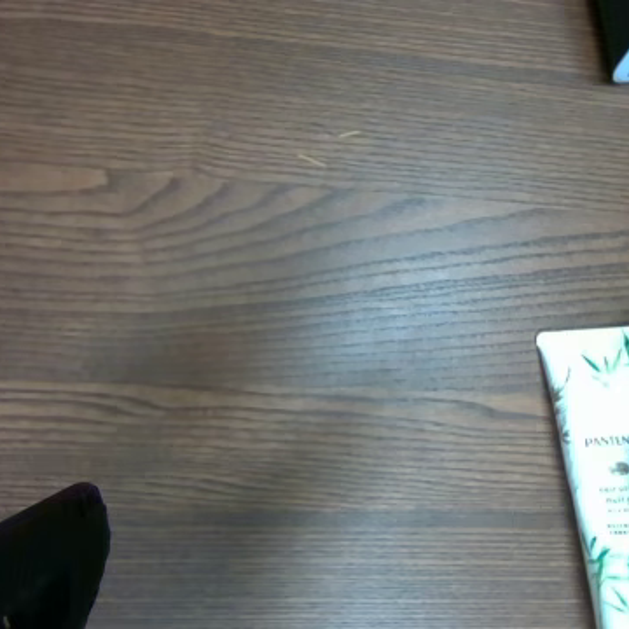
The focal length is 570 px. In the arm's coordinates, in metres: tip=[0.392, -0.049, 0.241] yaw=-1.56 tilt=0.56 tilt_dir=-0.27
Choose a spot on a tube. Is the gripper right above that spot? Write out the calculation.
Tube: at (603, 364)
Spot straight below the gripper: (329, 405)
Error right in the picture ≈ 0.172 m
Error up in the picture ≈ 0.024 m
Picture right, in the arm's axes = (cos(yaw), sin(yaw)) = (cos(-1.56), sin(-1.56)) = (0.011, -1.000)
Picture up, in the arm's axes = (-sin(yaw), cos(yaw)) = (1.000, 0.011)
Move = error right × picture right + error up × picture up = 0.172 × (0.011, -1.000) + 0.024 × (1.000, 0.011) = (0.026, -0.172) m
Target = tip + move = (0.392, -0.049) + (0.026, -0.172) = (0.418, -0.221) m
Distance to move = √(0.026² + (-0.172)²) = 0.174 m
Lined up (within 0.02 m)? 0.174 ≥ 0.02, so no
